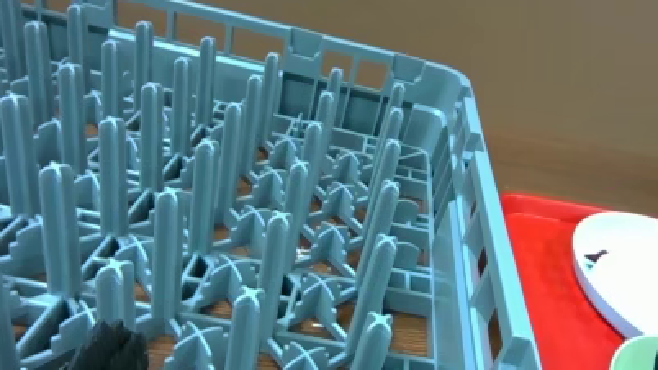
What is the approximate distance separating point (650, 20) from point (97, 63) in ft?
1.875

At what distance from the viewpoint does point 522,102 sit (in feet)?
1.999

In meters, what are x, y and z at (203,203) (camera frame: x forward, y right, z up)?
(0.321, -0.071, -0.011)

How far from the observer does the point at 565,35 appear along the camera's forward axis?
0.563m

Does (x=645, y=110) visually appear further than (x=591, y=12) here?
Yes

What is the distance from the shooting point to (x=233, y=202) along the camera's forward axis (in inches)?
15.10

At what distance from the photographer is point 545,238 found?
440 mm

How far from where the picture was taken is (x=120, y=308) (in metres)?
0.219

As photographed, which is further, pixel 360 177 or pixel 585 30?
pixel 585 30

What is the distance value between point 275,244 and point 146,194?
157mm

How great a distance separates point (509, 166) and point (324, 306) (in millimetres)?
320

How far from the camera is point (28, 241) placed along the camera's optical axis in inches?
12.37

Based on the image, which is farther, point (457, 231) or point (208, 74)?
point (208, 74)

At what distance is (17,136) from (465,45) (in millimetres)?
434

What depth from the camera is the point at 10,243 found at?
32.8cm

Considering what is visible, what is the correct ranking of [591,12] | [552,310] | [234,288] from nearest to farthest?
[234,288], [552,310], [591,12]

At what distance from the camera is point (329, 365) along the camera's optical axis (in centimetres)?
28.3

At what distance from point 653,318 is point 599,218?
0.356 ft

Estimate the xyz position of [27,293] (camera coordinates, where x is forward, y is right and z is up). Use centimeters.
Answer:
(30.3, -15.6, -5.6)

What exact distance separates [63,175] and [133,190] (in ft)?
0.392

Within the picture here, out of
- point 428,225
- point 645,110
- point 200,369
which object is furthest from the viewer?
point 645,110

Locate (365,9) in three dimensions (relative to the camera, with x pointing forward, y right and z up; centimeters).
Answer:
(56.3, 4.0, 18.8)

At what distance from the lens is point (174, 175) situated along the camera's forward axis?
41.8 cm
